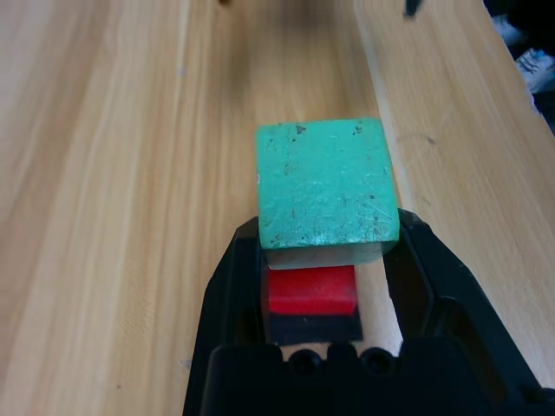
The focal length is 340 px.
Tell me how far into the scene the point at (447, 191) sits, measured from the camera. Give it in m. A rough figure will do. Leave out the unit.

0.19

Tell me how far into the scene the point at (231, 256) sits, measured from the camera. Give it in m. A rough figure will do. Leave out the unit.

0.10

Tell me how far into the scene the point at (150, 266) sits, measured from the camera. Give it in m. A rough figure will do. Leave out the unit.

0.19

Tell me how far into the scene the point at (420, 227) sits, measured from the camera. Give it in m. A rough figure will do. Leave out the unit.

0.10

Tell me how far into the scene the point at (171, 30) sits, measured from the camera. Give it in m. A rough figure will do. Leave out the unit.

0.28

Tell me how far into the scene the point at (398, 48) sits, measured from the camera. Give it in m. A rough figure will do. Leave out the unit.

0.24

